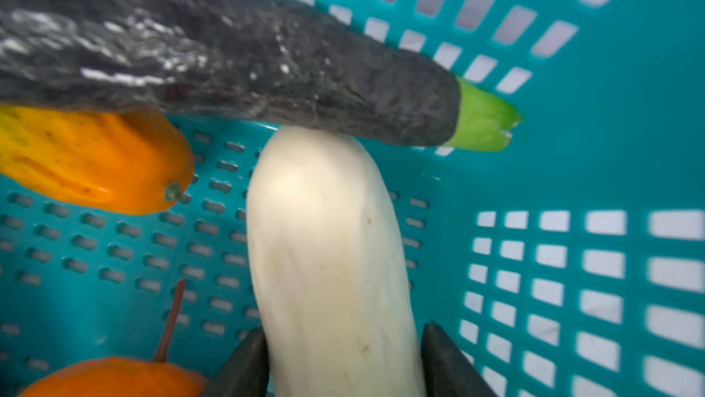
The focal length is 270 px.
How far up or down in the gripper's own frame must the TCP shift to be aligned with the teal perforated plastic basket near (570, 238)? up: 3.6 cm
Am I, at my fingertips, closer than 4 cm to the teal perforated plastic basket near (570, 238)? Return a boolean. false
